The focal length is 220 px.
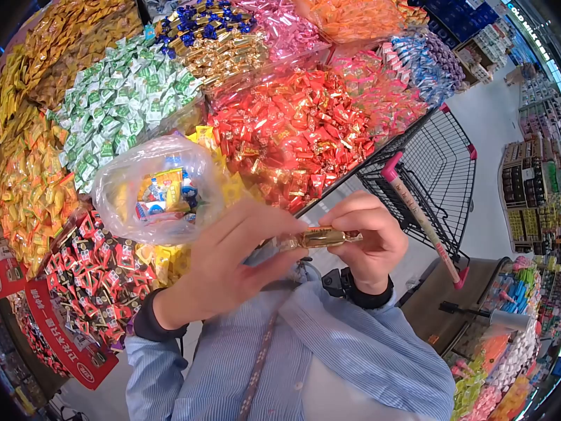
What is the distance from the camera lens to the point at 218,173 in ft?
1.266

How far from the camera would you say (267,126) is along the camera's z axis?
38.9cm

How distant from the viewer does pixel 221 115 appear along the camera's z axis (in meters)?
0.392

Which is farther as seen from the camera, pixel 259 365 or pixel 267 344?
pixel 267 344

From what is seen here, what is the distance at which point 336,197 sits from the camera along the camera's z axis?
1440 millimetres

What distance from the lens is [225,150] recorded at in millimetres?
400

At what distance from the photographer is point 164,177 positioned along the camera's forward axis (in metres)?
0.268

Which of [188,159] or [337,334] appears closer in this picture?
[337,334]

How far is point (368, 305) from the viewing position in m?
0.299

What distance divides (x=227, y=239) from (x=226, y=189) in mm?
275

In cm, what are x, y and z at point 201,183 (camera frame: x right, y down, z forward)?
(-10.1, -3.4, 26.2)

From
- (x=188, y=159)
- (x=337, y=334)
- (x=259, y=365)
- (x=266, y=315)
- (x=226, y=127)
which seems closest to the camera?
(x=259, y=365)

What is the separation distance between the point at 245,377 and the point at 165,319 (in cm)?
10.7

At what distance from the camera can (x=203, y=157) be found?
0.252m

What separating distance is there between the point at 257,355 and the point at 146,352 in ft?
0.524

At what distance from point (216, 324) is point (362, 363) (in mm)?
197

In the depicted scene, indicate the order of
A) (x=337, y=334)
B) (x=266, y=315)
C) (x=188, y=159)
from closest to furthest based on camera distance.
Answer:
(x=337, y=334), (x=188, y=159), (x=266, y=315)

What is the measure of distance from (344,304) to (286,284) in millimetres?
123

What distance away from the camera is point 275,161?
403 millimetres

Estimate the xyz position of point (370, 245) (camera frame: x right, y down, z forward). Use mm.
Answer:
(85, 33, 191)

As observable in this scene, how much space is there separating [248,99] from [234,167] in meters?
0.139

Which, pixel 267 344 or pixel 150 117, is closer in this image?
pixel 267 344

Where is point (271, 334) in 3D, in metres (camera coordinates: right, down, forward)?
(-0.012, 0.158, 0.244)
